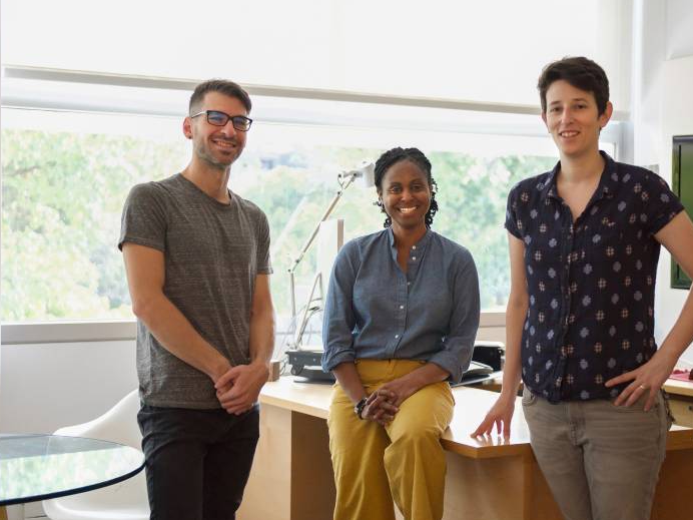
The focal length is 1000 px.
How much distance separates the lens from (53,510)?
3045mm

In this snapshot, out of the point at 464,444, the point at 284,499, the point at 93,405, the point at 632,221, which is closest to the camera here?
the point at 632,221

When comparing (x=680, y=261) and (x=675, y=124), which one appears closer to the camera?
(x=680, y=261)

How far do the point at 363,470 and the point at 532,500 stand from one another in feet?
1.50

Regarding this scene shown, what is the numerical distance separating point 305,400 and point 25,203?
151cm

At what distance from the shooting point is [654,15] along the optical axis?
4740mm

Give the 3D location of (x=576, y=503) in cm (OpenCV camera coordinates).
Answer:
(50, 53, 215)

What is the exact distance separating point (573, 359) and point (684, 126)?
2750 mm

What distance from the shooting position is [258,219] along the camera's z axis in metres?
2.50

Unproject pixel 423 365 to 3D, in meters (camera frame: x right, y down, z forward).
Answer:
(0.21, 0.29, 2.75)

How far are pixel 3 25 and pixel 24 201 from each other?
667mm

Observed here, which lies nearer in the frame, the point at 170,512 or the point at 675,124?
the point at 170,512

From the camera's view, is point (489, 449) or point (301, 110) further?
point (301, 110)

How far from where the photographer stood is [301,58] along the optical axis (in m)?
4.29

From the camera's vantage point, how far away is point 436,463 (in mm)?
2524

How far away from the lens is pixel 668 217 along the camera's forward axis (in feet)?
6.79

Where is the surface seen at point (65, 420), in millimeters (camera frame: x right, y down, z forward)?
(-1085, 620, 3925)

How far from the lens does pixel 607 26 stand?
4886 millimetres

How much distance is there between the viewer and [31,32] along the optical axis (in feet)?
12.6

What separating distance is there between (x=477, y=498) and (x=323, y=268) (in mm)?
1391

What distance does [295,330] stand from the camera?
161 inches

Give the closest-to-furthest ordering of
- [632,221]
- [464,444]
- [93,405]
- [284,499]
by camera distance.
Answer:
1. [632,221]
2. [464,444]
3. [284,499]
4. [93,405]

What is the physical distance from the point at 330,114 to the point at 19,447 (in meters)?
2.37
